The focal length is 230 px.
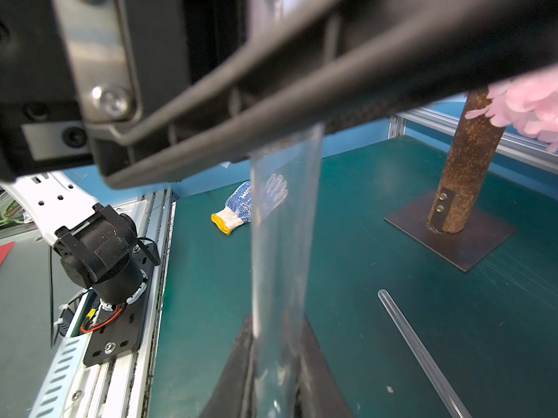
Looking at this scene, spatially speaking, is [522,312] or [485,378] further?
[522,312]

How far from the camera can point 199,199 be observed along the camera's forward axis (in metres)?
0.602

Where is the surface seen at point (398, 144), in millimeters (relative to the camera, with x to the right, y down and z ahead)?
(365, -187, 726)

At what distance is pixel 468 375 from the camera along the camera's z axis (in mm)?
273

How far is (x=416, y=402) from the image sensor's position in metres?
0.260

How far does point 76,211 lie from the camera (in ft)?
0.939

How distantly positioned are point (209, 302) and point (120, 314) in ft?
0.443

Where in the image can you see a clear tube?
[278,234]

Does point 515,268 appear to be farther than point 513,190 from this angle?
No

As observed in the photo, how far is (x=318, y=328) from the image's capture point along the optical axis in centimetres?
32.5

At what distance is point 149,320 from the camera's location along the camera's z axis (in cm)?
35.3

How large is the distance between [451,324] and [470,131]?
23.8 centimetres

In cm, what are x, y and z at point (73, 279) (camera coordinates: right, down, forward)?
(-27.5, 8.7, 30.7)

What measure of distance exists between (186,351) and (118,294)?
130 millimetres

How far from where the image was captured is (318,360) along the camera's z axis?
0.075 meters

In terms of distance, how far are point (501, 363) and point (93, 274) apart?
48.4cm

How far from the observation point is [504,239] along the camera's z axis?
405 mm

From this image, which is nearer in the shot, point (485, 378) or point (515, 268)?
point (485, 378)
